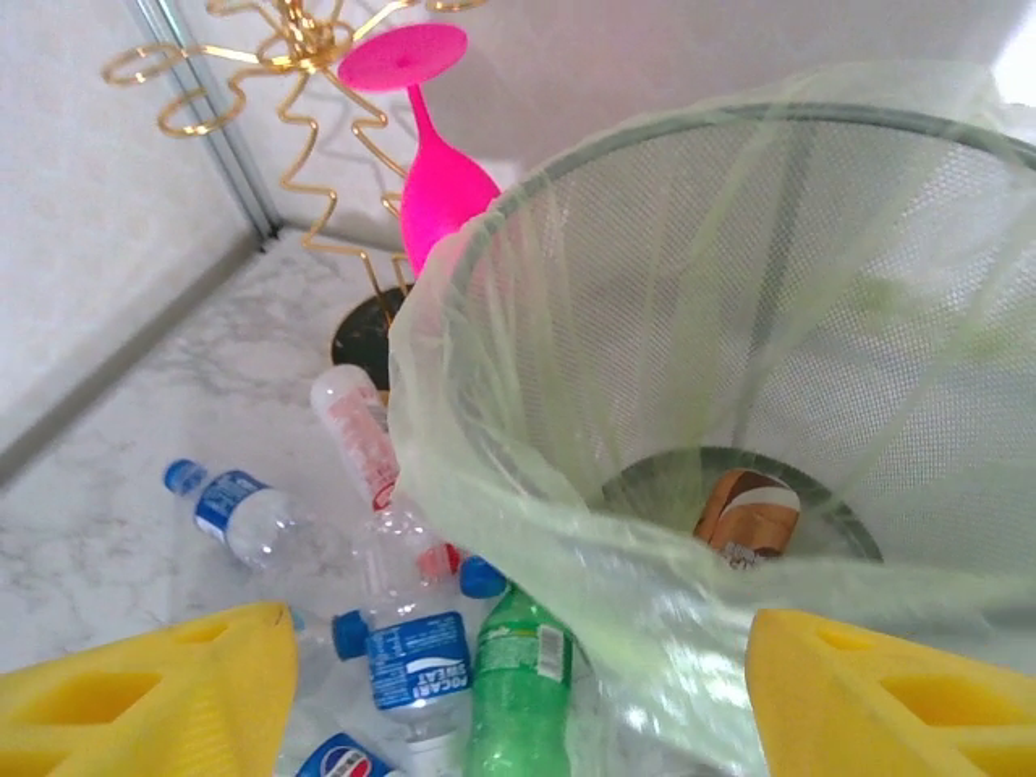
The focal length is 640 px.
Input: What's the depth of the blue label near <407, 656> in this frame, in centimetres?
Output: ~37.9 cm
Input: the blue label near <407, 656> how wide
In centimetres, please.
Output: ~6.1 cm
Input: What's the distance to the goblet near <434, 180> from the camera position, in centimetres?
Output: ~40.1 cm
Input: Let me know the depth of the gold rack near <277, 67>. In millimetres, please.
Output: ~410 mm
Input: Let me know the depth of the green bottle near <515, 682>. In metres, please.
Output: ~0.370 m
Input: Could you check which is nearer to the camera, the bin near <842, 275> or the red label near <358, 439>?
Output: The bin
